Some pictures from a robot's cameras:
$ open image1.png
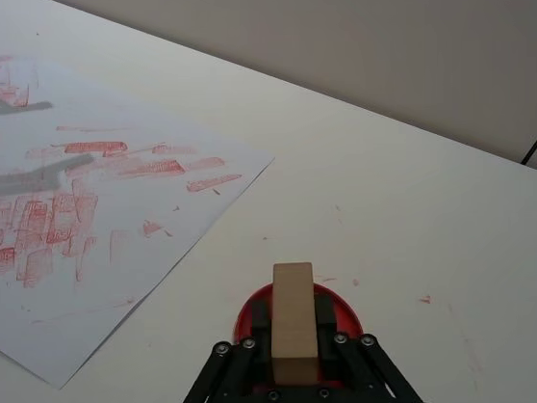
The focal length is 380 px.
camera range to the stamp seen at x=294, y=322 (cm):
14.8
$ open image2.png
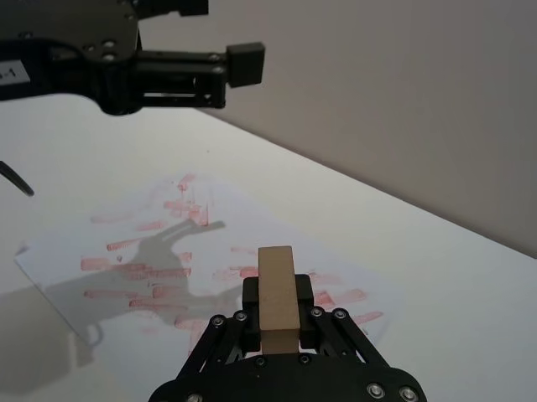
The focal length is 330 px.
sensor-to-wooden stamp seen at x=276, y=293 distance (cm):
15.1
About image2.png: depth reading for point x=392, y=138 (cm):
40.8
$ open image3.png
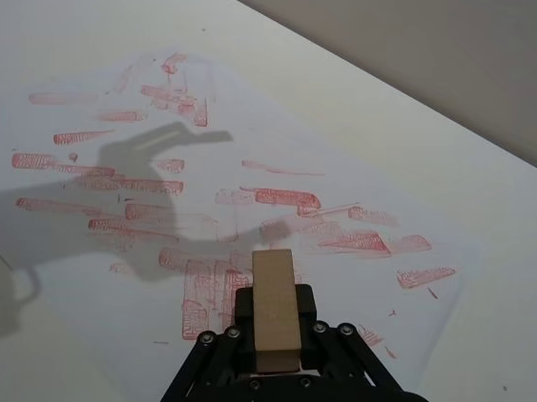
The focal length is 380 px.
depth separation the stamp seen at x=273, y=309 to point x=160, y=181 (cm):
5.9
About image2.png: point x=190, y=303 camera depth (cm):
27.4
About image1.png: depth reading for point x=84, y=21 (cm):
45.5
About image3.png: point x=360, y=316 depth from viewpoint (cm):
18.1
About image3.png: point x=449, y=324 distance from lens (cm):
18.7
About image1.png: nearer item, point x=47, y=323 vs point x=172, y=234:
point x=47, y=323
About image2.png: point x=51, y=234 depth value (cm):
32.2
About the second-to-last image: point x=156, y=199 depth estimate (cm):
36.5
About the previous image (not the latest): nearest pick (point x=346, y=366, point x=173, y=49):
point x=346, y=366
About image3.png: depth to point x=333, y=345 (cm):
13.6
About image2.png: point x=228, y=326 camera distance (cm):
14.0
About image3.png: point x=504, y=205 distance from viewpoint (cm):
25.1
